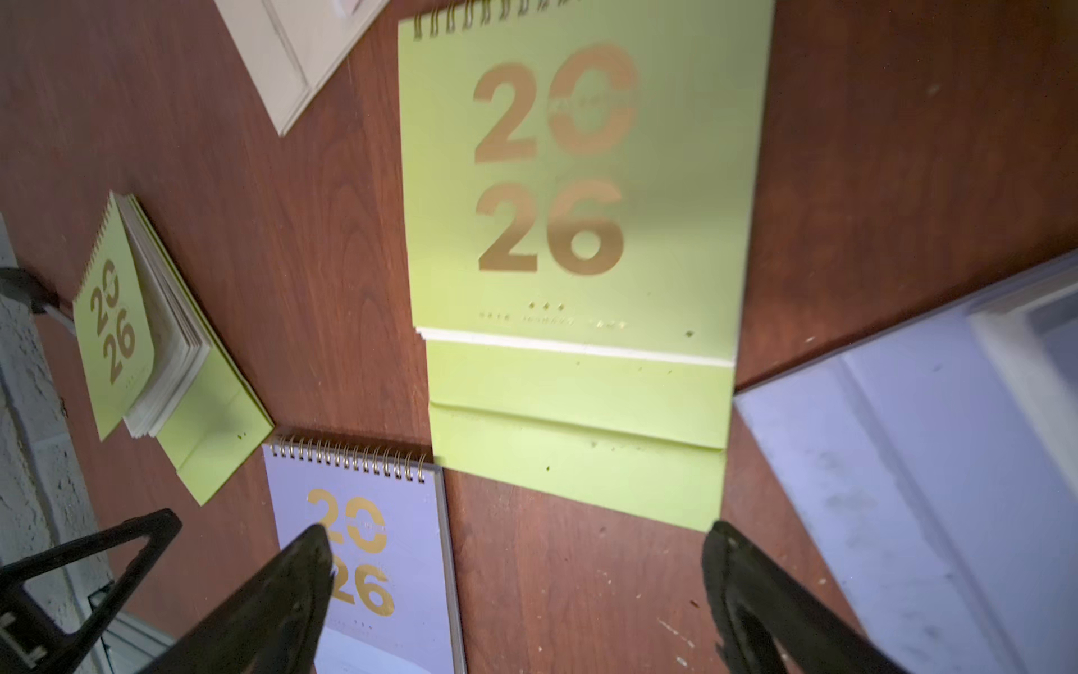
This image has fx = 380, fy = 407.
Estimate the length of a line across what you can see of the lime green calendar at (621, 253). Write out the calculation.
Actual span ≈ 16.3 cm
Edges: (405, 231), (745, 266)
Span in pixels = √((745 - 405)² + (266 - 231)²) = 342 px
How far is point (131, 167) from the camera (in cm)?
29.2
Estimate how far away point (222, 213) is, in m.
0.26
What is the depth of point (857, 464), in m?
0.15
